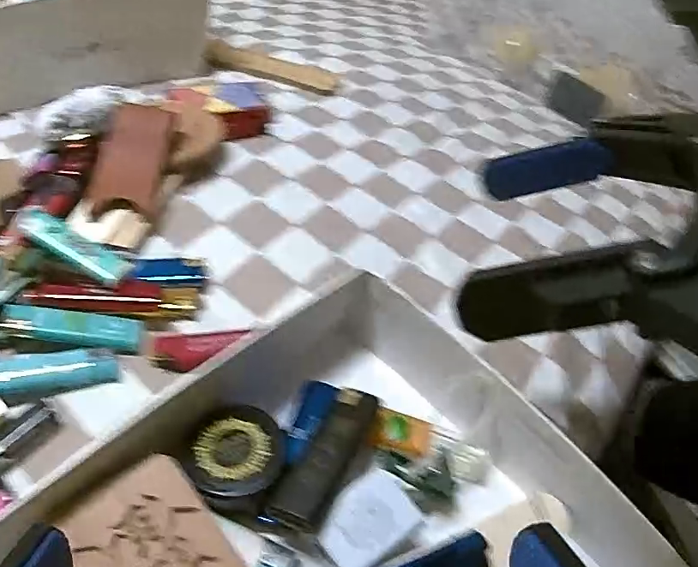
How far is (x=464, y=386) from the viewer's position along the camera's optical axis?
0.268 metres

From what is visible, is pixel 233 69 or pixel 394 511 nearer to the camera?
pixel 394 511

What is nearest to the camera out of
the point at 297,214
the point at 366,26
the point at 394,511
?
the point at 394,511

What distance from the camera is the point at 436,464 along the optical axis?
0.234 meters

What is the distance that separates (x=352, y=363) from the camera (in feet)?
0.960

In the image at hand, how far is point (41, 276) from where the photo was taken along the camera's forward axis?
0.883 feet

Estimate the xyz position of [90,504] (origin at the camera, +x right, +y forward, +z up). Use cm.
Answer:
(-9.9, 17.2, -8.3)

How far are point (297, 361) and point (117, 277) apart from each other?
111 millimetres

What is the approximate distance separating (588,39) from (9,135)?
2.161 ft

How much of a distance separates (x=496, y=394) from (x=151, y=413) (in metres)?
0.166

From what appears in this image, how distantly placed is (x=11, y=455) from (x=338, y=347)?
7.26 inches

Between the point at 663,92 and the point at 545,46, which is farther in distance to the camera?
the point at 545,46

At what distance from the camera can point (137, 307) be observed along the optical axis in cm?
27.7

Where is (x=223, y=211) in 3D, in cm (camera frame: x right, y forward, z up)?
(-8.7, 36.4, 5.3)

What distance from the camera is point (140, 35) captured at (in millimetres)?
451

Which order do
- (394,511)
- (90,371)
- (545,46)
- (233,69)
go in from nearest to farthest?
(394,511), (90,371), (233,69), (545,46)

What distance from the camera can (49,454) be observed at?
0.214 metres

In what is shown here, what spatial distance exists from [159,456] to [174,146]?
253 mm

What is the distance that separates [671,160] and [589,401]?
202mm

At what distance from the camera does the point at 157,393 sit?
0.253m

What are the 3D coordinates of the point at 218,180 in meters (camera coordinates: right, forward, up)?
(-0.097, 0.387, 0.080)

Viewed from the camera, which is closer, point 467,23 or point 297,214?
point 297,214

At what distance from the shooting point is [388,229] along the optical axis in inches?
15.23
